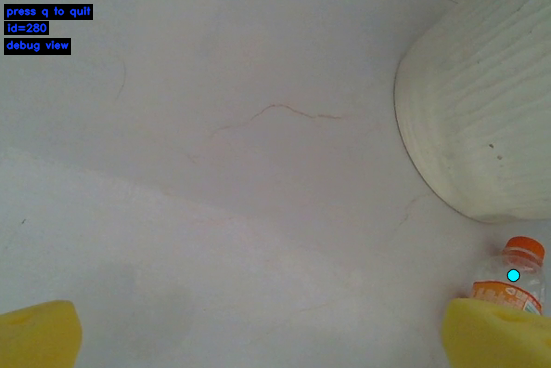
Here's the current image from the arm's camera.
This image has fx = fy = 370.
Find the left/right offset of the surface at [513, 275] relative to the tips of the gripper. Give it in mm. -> right: 216
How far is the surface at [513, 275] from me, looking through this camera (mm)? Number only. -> 306
